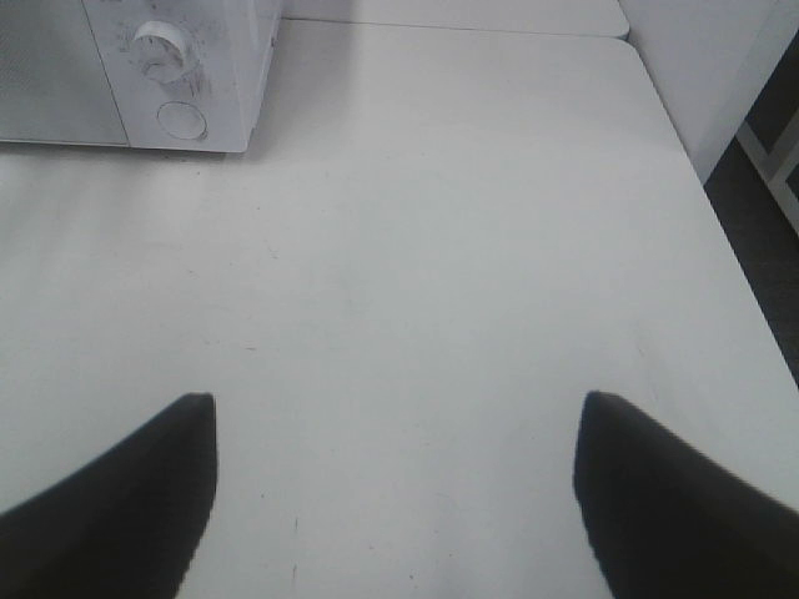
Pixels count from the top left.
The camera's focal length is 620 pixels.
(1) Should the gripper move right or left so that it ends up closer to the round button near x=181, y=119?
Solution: left
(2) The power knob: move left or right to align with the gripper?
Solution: right
